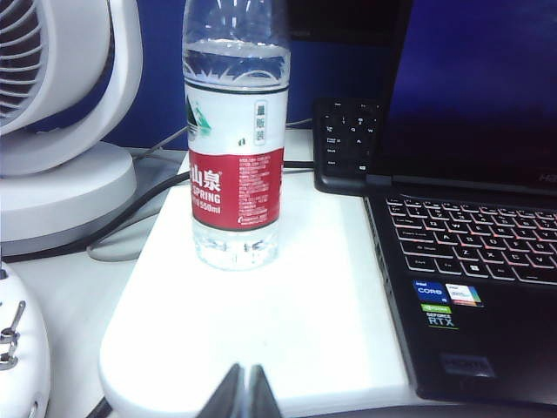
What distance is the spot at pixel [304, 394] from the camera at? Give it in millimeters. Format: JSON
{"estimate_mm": 197}
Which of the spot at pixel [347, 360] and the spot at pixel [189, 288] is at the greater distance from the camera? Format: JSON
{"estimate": "spot at pixel [189, 288]"}
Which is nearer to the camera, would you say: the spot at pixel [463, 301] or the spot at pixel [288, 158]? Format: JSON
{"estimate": "spot at pixel [463, 301]"}
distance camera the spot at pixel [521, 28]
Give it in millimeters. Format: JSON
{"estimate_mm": 304}
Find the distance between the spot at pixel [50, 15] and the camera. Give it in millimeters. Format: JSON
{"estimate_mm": 275}
